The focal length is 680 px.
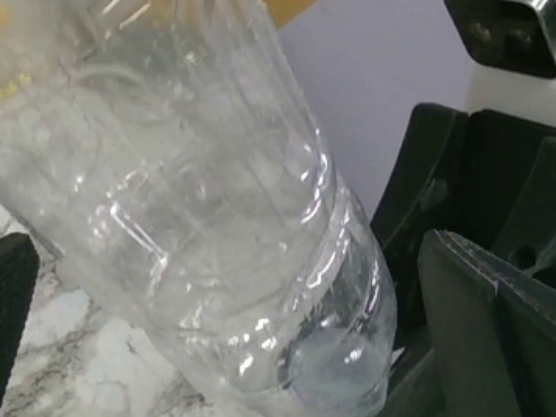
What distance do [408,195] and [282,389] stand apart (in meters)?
0.109

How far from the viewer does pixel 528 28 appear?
23.8 cm

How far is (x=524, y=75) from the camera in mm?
259

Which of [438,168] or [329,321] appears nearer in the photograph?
[329,321]

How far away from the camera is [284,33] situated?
33.50 inches

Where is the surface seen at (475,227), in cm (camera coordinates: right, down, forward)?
(7.7, 0.7, 26.6)

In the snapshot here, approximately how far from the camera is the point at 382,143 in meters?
0.823

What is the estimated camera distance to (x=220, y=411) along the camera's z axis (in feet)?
1.731

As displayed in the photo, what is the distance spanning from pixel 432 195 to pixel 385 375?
8.2 cm

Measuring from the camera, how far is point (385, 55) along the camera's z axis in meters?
0.796

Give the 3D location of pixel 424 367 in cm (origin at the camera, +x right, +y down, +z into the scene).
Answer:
(4.7, 5.1, 22.1)

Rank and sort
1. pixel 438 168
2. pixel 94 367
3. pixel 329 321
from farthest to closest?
pixel 94 367 > pixel 438 168 > pixel 329 321

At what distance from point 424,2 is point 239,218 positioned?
67.8 cm

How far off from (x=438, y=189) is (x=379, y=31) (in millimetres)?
570

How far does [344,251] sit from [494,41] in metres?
0.127

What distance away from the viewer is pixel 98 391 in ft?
1.490

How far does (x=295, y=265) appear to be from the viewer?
16.2cm

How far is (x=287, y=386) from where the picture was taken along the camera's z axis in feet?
0.589

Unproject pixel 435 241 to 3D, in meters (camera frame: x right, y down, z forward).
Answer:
(0.033, 0.007, 0.143)

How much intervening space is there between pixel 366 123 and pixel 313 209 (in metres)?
0.683

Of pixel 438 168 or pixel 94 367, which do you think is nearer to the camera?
pixel 438 168

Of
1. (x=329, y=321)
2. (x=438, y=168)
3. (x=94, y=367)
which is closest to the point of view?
(x=329, y=321)
